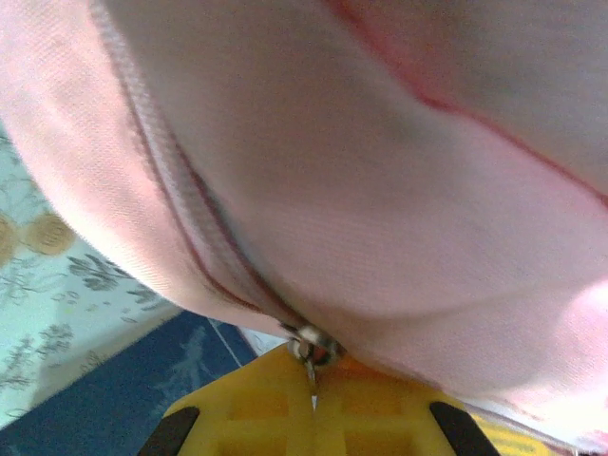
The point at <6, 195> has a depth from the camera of 233 millimeters.
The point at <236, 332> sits 224 millimeters from the camera.
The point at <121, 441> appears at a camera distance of 194 millimeters.
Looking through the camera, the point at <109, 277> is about 230 millimeters away.
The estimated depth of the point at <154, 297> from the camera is 230 millimeters.
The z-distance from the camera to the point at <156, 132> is 68 millimeters.
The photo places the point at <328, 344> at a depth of 73 millimeters.
